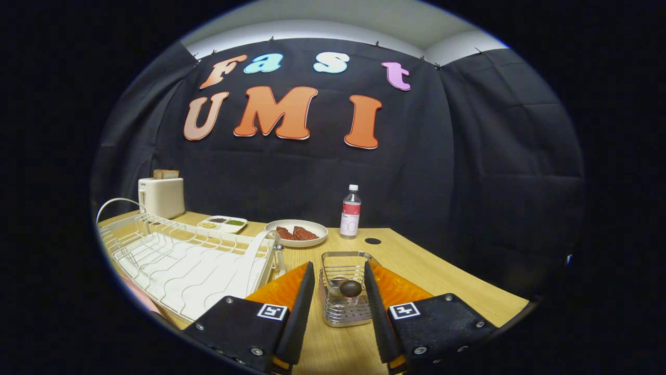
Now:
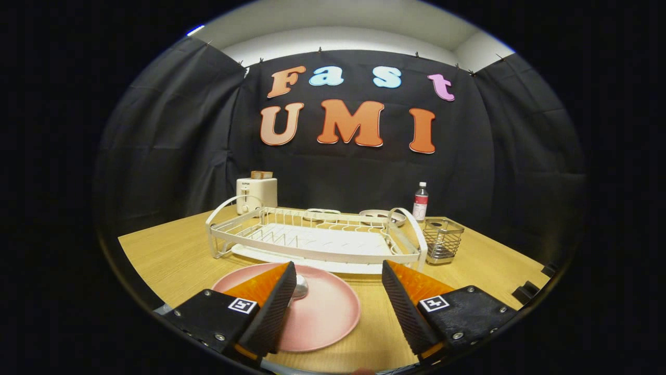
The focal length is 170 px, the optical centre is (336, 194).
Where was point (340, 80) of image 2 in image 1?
[276, 66]
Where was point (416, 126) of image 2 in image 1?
[356, 115]
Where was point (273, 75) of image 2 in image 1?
[215, 65]
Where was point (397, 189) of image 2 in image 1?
[327, 194]
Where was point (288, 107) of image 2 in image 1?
[214, 97]
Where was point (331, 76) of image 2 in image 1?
[268, 63]
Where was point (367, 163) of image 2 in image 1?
[287, 160]
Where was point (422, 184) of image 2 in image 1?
[353, 188]
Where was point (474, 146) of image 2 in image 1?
[431, 142]
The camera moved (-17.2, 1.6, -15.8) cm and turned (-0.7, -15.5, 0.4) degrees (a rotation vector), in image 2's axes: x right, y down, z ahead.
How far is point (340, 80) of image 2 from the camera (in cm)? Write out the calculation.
Match in image 1: (276, 66)
Lens distortion: too large to triangulate
Depth: about 81.0 cm
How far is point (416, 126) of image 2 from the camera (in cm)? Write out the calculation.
Match in image 1: (356, 115)
Lens distortion: too large to triangulate
Depth: about 77.6 cm
